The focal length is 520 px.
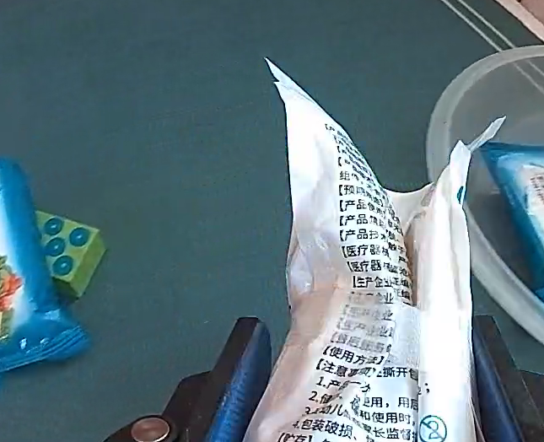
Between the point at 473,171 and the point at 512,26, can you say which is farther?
the point at 512,26

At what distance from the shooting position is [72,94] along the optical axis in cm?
30.7

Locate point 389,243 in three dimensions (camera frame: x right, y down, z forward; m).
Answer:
(0.024, 0.005, 0.106)

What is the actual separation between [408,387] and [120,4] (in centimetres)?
37.6

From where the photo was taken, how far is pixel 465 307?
0.325 ft

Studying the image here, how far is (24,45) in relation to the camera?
0.35 metres

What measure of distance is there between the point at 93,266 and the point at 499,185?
7.52 inches

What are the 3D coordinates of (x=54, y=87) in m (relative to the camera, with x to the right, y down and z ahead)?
(-0.146, -0.084, 0.313)

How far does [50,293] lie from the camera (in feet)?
0.65

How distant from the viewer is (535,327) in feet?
0.54

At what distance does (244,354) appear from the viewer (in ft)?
0.33

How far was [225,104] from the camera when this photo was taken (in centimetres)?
29.5

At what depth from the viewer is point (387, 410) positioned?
0.09 m

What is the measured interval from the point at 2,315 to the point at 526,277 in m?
0.22

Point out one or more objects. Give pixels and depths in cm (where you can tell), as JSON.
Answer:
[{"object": "blue snack pack", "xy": [4, 277], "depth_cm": 19.0}, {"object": "white printed packet", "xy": [375, 361], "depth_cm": 9.0}, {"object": "clear plastic bowl", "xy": [535, 91]}, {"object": "green brick", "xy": [72, 247], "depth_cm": 21.9}]

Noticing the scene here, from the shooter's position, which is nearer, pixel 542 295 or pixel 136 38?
pixel 542 295

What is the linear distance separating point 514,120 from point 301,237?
21.5cm
